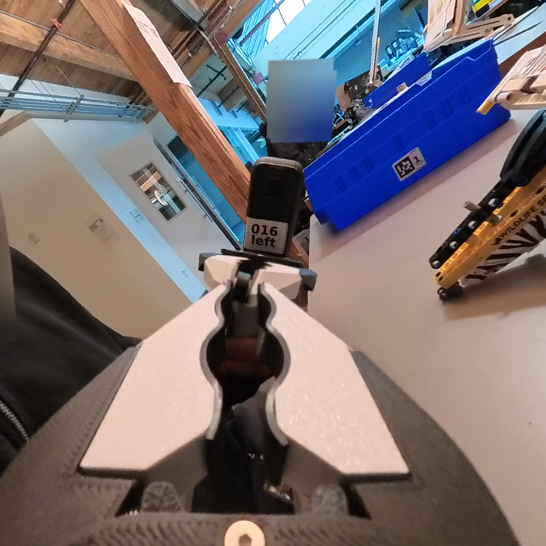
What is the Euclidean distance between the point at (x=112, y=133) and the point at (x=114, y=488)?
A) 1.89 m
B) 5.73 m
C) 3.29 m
B
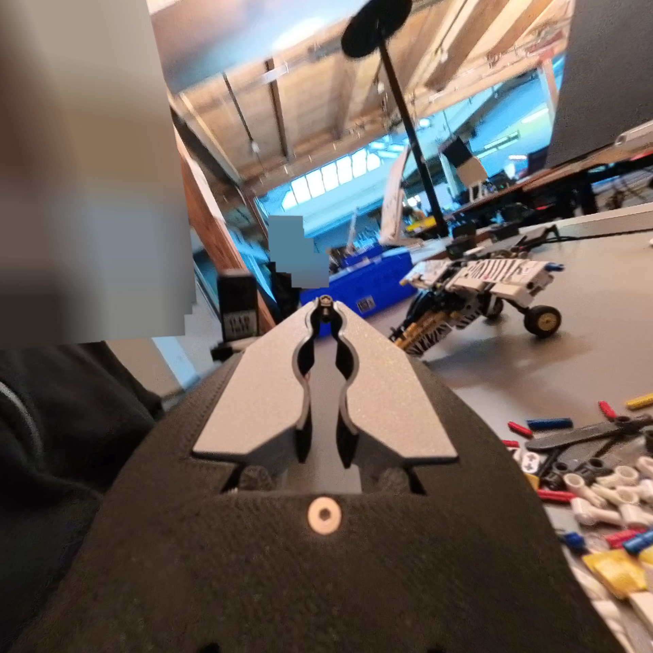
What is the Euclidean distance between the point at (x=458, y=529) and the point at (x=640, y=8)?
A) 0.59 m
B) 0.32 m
A
